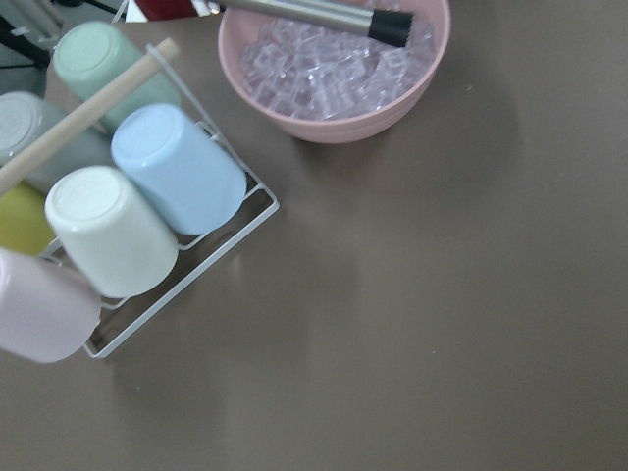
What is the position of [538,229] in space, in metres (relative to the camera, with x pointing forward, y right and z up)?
(0.406, 0.199, 0.008)

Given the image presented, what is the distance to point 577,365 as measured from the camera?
36.8 cm

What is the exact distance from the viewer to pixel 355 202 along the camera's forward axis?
0.44 metres

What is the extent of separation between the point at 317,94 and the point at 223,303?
0.693ft

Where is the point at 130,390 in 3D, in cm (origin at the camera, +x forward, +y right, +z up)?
(41.9, -16.9, -13.9)

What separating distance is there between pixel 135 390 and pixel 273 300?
149 mm

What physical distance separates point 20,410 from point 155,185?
28.4cm

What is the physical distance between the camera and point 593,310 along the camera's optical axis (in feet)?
1.24

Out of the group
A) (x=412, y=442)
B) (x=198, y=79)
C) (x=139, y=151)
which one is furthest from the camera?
(x=198, y=79)

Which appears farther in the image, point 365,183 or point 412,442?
point 365,183

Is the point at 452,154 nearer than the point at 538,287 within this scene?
No

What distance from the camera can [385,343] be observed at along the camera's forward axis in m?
0.40

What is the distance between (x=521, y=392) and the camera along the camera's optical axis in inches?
14.50

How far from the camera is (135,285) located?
1.137ft

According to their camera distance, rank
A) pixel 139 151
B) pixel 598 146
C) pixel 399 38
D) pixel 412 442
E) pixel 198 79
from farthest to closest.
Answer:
pixel 198 79, pixel 598 146, pixel 399 38, pixel 412 442, pixel 139 151

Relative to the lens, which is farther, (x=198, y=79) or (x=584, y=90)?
(x=198, y=79)

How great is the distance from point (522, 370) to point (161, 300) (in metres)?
0.33

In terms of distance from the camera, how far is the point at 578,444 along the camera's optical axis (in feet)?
1.15

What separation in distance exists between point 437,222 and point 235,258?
0.20 metres

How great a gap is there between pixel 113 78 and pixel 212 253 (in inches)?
6.94

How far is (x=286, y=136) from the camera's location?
18.75 inches

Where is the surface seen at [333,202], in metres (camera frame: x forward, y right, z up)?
(0.445, 0.018, 0.035)

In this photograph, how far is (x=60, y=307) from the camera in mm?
324
